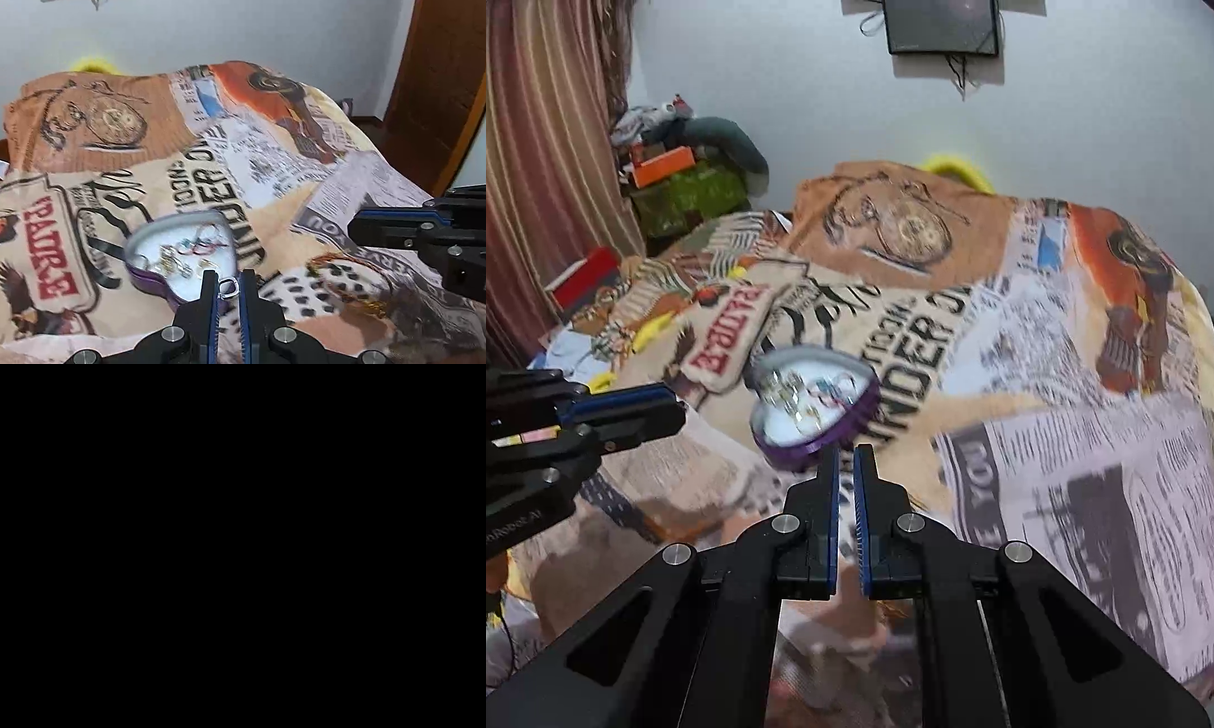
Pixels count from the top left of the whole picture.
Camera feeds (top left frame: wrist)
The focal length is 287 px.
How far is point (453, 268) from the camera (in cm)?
8.8
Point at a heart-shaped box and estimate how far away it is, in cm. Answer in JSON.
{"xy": [182, 254], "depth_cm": 24.5}
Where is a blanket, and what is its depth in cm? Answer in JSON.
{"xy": [346, 186], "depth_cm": 36.0}
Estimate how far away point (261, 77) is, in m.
0.718
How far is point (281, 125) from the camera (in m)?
0.608
